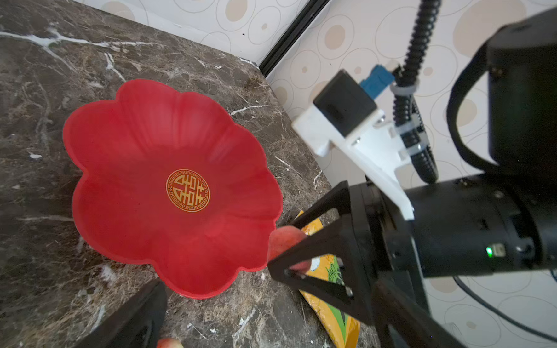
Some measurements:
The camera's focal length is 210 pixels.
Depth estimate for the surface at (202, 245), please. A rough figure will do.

25 centimetres

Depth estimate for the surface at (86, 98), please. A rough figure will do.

24 centimetres

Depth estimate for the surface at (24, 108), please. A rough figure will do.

19 centimetres

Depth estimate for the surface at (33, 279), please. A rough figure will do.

15 centimetres

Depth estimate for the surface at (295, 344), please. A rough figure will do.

29 centimetres

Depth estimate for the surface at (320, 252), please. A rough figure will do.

14 centimetres

